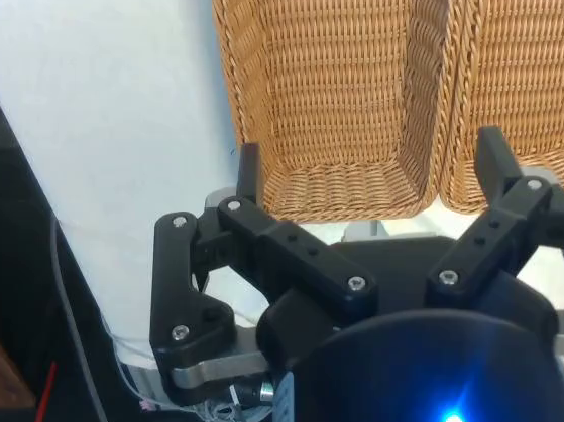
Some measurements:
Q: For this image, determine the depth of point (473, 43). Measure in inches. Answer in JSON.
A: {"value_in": 20.0}
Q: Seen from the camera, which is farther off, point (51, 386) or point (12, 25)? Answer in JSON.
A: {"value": "point (51, 386)"}
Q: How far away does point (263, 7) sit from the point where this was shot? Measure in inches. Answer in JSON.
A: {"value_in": 21.5}
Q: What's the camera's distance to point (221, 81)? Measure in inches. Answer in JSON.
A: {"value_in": 24.0}
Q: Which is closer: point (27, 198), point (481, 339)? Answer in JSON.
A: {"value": "point (481, 339)"}
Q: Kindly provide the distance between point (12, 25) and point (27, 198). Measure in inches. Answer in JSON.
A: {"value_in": 41.8}
